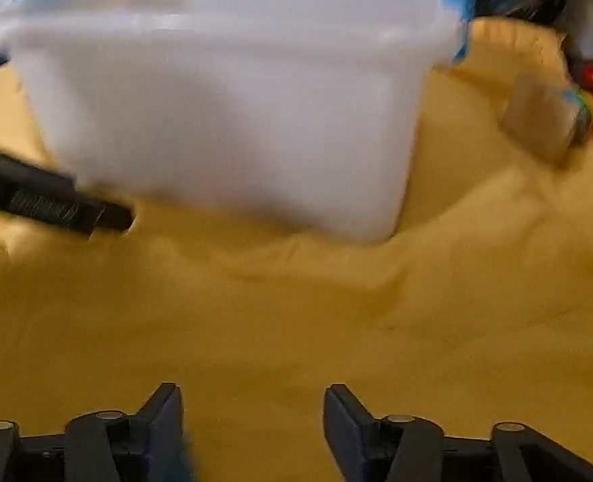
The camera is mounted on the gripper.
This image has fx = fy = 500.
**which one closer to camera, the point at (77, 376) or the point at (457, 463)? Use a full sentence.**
Weighing the point at (77, 376) against the point at (457, 463) for camera distance, the nearer is the point at (457, 463).

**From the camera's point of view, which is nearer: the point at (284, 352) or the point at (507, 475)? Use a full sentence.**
Between the point at (284, 352) and the point at (507, 475), the one closer to the camera is the point at (507, 475).

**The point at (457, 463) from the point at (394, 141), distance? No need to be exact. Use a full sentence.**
From the point at (457, 463) to the point at (394, 141) it is 0.18 m.

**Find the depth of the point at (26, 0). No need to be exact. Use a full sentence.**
Along the camera's viewing axis, the point at (26, 0) is 0.27 m out.

